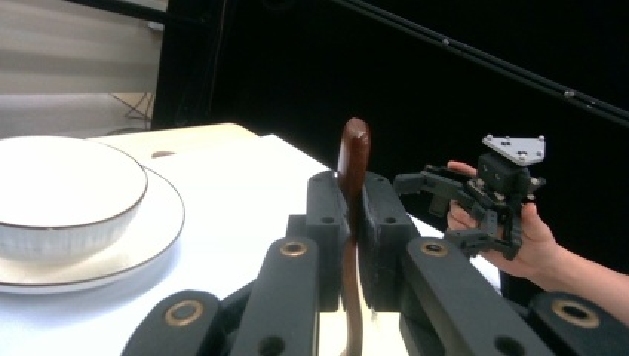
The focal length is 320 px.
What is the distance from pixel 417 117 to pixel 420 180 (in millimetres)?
876

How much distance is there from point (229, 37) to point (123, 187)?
1305 millimetres

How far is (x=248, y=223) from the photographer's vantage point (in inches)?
15.65

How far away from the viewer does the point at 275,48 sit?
143.1 centimetres

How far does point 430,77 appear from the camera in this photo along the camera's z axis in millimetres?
1139

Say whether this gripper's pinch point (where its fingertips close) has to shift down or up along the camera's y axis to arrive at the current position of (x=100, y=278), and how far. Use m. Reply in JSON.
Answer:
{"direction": "down", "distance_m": 0.063}

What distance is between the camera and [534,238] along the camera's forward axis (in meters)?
0.354

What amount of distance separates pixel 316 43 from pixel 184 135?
3.057ft

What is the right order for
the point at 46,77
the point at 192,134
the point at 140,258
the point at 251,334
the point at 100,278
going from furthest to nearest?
the point at 46,77
the point at 192,134
the point at 140,258
the point at 100,278
the point at 251,334

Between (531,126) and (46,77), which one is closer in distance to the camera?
(531,126)

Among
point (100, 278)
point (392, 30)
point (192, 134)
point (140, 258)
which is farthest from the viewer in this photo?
point (392, 30)

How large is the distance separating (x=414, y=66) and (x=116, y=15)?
127.1 cm

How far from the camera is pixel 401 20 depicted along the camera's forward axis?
1131mm

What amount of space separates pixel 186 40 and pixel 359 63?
0.701 metres

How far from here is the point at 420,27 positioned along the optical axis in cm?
110.8

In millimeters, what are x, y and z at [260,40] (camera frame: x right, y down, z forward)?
(-247, -625, 1458)

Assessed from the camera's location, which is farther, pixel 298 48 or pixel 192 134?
pixel 298 48

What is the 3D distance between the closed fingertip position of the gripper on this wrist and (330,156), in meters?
1.309

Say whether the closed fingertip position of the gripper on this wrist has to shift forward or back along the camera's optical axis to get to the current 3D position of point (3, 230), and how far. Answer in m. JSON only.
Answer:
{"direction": "forward", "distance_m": 0.075}

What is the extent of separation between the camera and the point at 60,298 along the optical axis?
9.15 inches

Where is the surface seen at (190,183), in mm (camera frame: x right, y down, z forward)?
(-162, 6, 420)

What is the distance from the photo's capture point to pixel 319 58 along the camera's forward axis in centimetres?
133.7

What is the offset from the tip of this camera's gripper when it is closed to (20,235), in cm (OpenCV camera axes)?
(-18.6, 2.7, 7.8)

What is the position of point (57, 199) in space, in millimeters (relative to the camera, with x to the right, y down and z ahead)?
(-215, 18, 267)

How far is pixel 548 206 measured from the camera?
3.473ft

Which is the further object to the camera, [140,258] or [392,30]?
[392,30]

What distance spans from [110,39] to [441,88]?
1.408 metres
